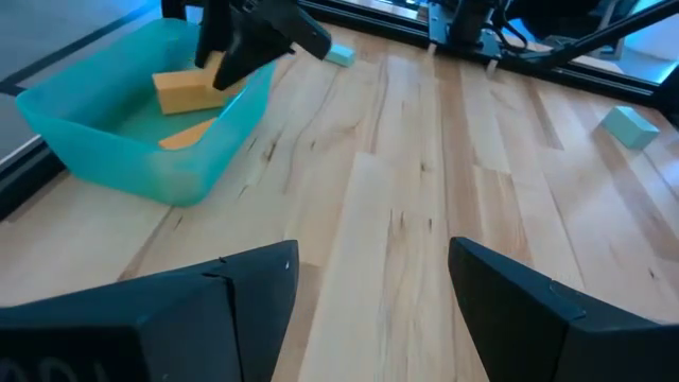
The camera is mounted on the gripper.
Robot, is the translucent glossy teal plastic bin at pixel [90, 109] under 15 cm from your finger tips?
no
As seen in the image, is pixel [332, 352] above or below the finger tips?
below
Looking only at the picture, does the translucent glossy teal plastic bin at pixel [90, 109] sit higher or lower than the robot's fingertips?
higher
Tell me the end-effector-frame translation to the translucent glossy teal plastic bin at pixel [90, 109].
left by 22.1 cm, up by 2.5 cm and forward by 19.2 cm
